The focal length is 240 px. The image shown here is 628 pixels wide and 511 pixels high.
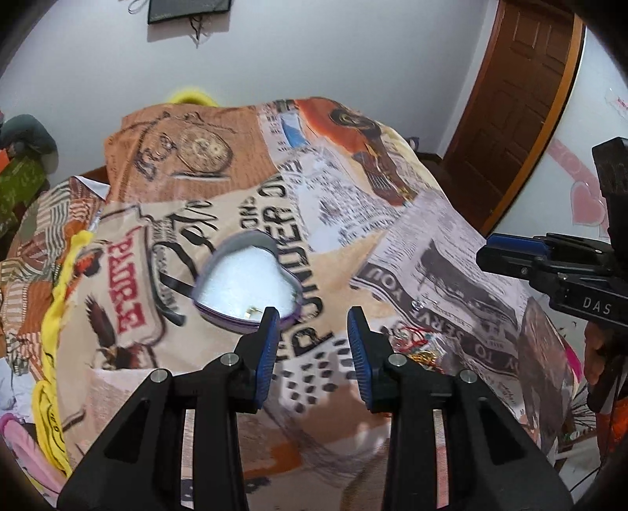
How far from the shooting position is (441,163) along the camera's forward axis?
76.49 inches

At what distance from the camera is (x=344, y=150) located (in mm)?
542

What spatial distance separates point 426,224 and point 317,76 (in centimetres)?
127.4

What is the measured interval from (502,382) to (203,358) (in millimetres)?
278

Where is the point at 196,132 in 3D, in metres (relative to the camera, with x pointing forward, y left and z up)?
(0.439, 0.262, 0.268)

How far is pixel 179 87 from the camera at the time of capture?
2.869ft

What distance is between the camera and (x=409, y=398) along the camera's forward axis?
57 millimetres

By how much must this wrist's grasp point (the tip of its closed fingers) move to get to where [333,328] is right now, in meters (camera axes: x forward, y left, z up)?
(0.075, -0.017, -0.031)

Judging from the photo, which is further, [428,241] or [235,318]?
[428,241]

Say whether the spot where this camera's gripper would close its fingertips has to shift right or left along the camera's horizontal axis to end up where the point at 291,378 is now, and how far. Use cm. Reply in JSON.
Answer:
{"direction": "left", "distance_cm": 2.0}

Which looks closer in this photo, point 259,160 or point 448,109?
point 259,160

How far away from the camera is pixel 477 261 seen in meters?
0.145

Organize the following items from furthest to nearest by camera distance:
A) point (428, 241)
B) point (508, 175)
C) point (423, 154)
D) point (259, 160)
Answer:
1. point (423, 154)
2. point (508, 175)
3. point (259, 160)
4. point (428, 241)

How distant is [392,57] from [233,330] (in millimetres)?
1721

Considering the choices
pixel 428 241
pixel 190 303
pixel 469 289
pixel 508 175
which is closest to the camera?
pixel 190 303

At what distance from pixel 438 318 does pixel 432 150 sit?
225.3 cm

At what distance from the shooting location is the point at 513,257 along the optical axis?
11.9 centimetres

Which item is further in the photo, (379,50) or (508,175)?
(508,175)

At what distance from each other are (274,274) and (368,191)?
24.4cm

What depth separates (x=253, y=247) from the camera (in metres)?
0.246

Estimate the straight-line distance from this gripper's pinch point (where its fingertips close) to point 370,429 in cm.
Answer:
9.7

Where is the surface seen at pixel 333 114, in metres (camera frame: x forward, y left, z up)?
(0.623, -0.056, 0.408)

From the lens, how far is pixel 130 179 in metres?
0.339

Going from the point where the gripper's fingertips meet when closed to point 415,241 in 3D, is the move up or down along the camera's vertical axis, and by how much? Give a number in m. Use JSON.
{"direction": "up", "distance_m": 0.049}

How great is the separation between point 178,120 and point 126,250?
0.361 metres

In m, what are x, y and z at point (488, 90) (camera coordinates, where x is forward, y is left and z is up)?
(1.210, -1.395, 1.300)

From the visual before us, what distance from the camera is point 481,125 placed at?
4.609 feet
